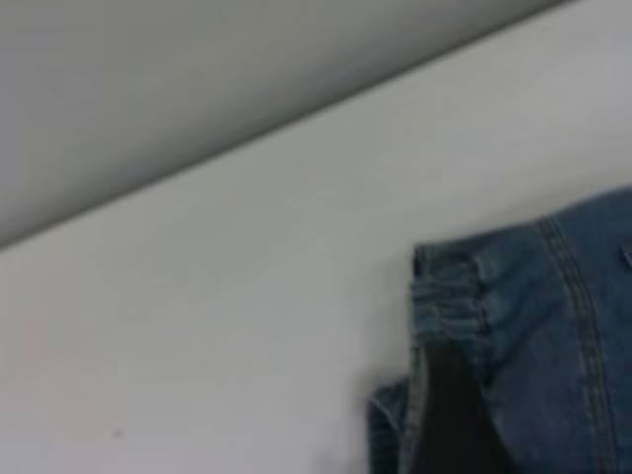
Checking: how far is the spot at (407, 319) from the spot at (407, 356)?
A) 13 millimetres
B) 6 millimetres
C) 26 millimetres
C
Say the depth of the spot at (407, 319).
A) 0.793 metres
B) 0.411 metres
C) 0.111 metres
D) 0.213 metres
B
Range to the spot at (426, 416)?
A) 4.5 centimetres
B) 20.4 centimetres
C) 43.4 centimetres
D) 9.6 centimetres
D
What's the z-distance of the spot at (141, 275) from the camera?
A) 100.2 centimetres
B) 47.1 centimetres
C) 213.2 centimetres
B
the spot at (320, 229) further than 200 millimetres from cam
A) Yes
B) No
A
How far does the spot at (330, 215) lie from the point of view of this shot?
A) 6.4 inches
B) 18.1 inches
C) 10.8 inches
B
